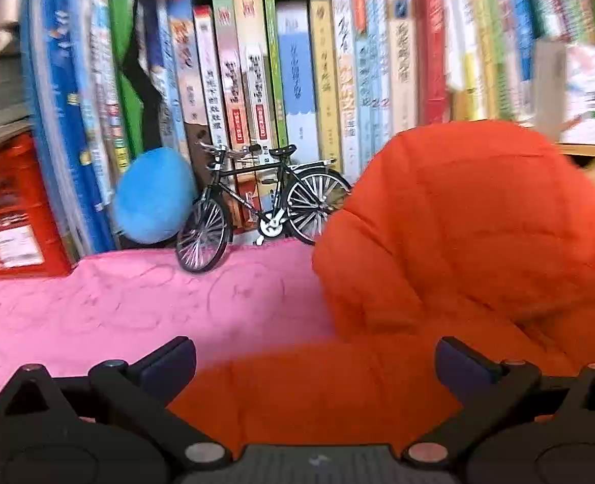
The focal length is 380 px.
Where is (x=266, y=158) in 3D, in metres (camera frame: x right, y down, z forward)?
(-0.028, -0.073, 0.327)

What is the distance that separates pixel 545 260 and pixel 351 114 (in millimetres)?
200

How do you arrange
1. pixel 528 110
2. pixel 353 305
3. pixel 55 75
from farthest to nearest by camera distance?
pixel 528 110, pixel 55 75, pixel 353 305

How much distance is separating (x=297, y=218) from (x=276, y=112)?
94 mm

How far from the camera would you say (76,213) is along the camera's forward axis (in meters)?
0.307

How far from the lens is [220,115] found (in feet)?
0.998

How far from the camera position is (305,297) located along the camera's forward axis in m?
0.264

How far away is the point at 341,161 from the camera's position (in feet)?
1.107

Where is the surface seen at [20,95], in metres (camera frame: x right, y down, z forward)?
(-0.255, -0.133, 0.260)

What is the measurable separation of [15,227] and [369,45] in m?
0.366

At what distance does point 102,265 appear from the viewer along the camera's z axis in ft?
1.042

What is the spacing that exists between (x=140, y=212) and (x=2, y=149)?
0.151 metres

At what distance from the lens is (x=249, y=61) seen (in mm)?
286

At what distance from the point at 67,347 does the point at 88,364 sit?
3.1 cm

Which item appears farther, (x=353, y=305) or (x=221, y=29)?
(x=221, y=29)

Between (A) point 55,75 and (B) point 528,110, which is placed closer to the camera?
(A) point 55,75

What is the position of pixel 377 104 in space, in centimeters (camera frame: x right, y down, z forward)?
(6.8, -11.9, 30.7)

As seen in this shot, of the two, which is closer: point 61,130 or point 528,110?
point 61,130

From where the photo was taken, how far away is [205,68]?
28.1 centimetres

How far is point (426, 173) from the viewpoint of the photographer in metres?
0.237

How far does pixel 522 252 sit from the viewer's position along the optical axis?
0.206m

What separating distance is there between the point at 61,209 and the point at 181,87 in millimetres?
154

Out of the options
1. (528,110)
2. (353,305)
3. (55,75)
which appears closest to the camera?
(353,305)
